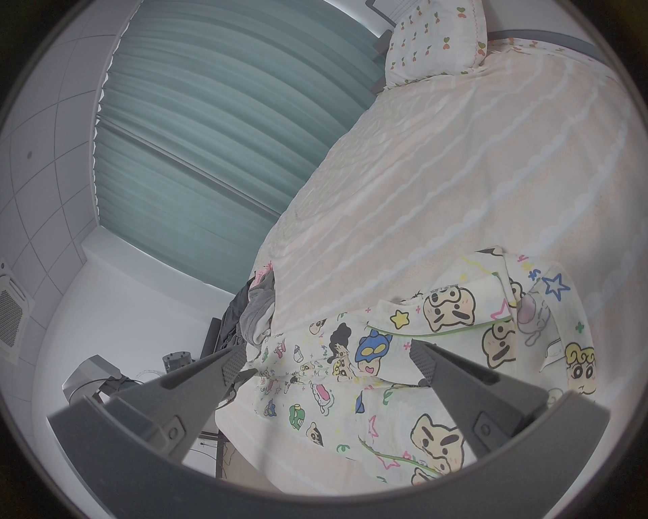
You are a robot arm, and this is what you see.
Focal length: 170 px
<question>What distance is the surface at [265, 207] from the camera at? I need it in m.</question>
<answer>1.58 m</answer>
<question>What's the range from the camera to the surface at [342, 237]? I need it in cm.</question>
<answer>41 cm</answer>
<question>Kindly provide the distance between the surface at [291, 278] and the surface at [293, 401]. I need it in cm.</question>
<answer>37 cm</answer>
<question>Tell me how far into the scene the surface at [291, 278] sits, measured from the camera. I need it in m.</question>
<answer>0.57 m</answer>
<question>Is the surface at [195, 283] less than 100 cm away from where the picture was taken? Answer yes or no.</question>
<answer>No</answer>
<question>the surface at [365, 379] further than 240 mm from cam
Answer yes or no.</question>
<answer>No</answer>
